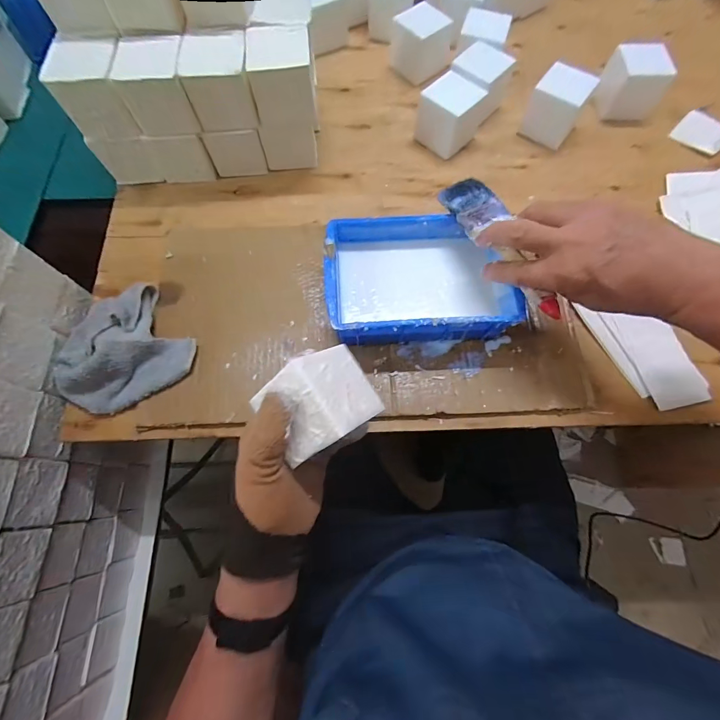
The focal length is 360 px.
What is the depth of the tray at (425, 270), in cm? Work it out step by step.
Endpoints: (325, 302), (523, 293)
True span ≈ 22.6 cm
Span in pixels = √((523 − 325)² + (302 − 293)²) = 198 px
Distance from the camera = focal length × true span ÷ span in pixels = 360 × 22.6 ÷ 198 = 41.1 cm
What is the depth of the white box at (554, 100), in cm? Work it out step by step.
Endpoints: (576, 67), (534, 142)
True span ≈ 12.1 cm
Span in pixels = √((576 − 534)² + (142 − 67)²) = 86 px
Distance from the camera = focal length × true span ÷ span in pixels = 360 × 12.1 ÷ 86 = 50.7 cm
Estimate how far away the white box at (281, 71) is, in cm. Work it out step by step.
Endpoints: (281, 26), (281, 126)
True span ≈ 11.8 cm
Span in pixels = 126 − 26 = 100 px
Distance from the camera = focal length × true span ÷ span in pixels = 360 × 11.8 ÷ 100 = 42.5 cm
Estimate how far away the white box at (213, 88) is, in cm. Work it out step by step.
Endpoints: (217, 33), (217, 131)
True span ≈ 11.6 cm
Span in pixels = 131 − 33 = 98 px
Distance from the camera = focal length × true span ÷ span in pixels = 360 × 11.6 ÷ 98 = 42.6 cm
